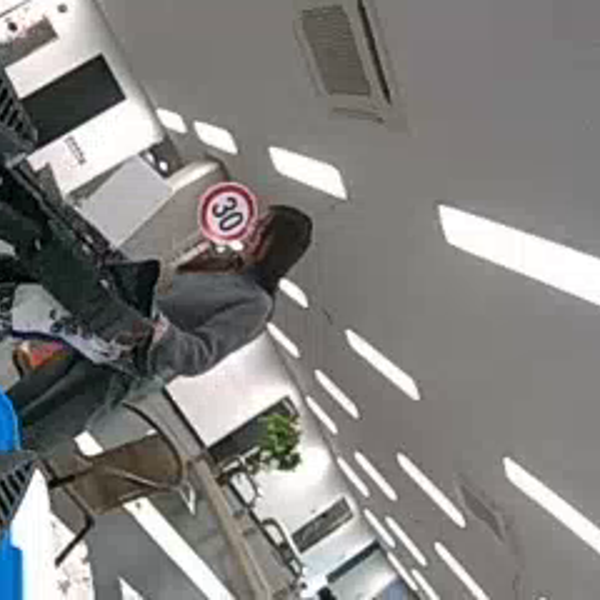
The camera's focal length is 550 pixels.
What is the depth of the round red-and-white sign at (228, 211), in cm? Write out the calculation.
Real size ≈ 42.6 cm
Edge pixels: (228, 183), (228, 241)
Apparent size = 241 - 183 = 58 px
Distance = focal length × real size / apparent size = 550 × 42.6 / 58 = 404.0 cm
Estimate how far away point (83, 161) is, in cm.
759.5
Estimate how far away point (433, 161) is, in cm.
312.0
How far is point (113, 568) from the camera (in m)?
3.06
